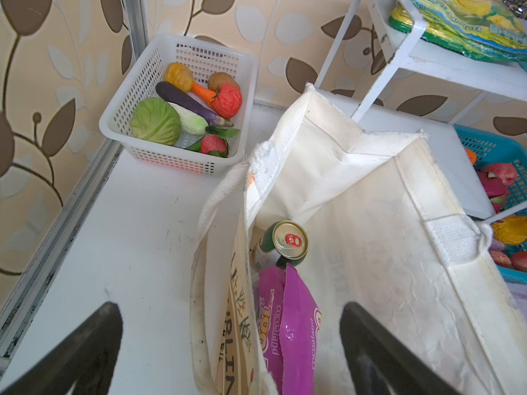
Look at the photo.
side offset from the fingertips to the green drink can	7.4 centimetres right
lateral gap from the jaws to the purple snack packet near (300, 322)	7.8 centimetres right
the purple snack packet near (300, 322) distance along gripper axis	10.7 centimetres
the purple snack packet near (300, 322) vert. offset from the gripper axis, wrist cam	16.0 centimetres down
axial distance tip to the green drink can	20.2 centimetres
